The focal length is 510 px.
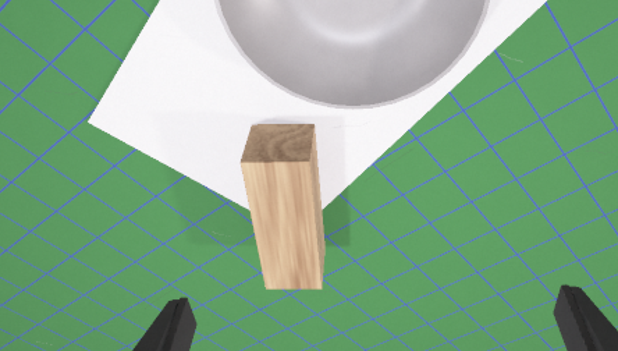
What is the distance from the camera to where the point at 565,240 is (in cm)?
47.4

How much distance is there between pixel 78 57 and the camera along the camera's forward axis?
15.57 inches

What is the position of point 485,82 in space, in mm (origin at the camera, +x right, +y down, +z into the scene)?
(134, -70, 375)

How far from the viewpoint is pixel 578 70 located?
36.1 centimetres

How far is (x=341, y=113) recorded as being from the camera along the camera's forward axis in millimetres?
402

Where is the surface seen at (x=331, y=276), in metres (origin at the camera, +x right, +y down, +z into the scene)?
(0.026, 0.104, 0.535)

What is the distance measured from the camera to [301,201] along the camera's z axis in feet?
1.308

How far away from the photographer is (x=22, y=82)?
41.5 centimetres

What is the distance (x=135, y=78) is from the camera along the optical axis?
40.0cm

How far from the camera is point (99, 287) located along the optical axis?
1.887 ft

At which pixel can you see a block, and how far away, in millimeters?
(286,204), 402 millimeters
